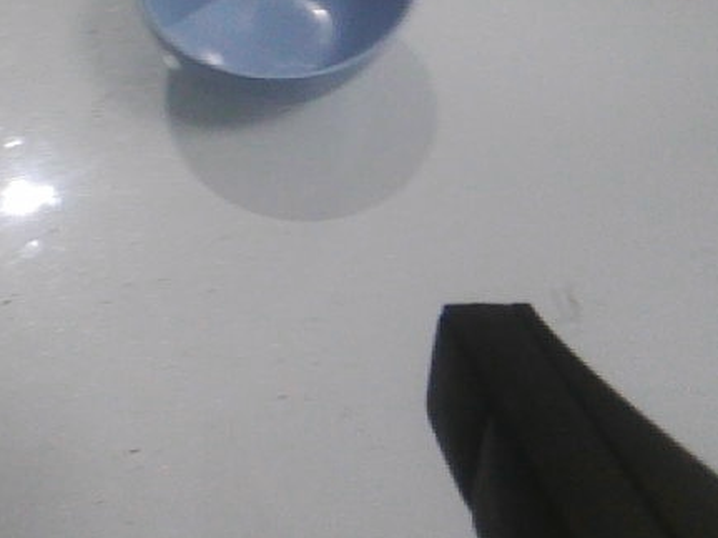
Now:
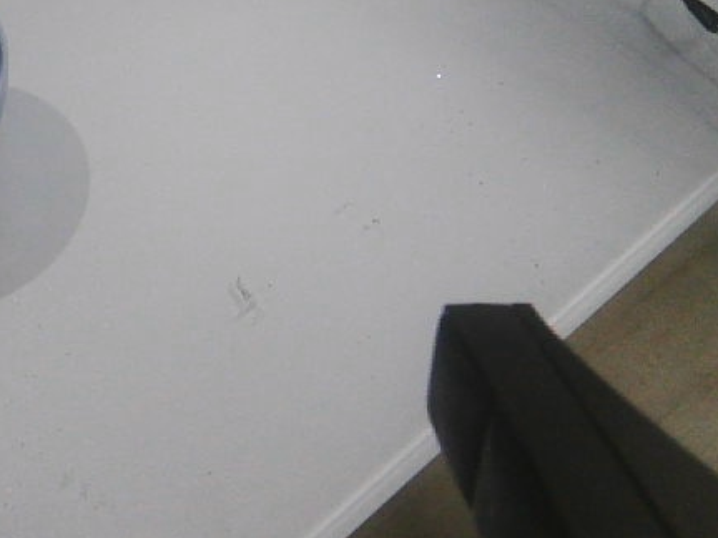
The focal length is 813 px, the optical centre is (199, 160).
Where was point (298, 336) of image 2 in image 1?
[629, 366]
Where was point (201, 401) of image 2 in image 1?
hidden
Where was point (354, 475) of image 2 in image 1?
hidden
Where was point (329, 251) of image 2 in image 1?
[683, 292]
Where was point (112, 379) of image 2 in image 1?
[423, 336]
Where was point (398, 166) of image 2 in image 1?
out of view
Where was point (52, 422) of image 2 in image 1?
[357, 354]
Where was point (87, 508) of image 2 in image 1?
[376, 448]
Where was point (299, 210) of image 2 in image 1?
[659, 238]
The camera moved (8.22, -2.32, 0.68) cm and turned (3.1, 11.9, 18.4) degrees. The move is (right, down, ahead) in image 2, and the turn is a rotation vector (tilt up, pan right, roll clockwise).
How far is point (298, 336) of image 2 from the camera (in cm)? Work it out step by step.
In image 1: (629, 366)
Lens distortion: small
Corrected for the turn = (629, 366) rotated by (-3.1, -11.9, -18.4) degrees = (482, 282)
Shift in x = 482 - 298 = 184 px
Pixels from centre = 482 - 199 = 283 px
Depth = (focal length × move right - pixels from centre × move ahead) / shift = (813 × 8.22 - 283 × 0.68) / 184 = (6682.86 - 192.44) / 184 = 6490.42 / 184 = 35.3 cm
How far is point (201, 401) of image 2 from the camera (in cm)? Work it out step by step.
In image 1: hidden, so can't triangulate
Depth ≈ 34.5 cm
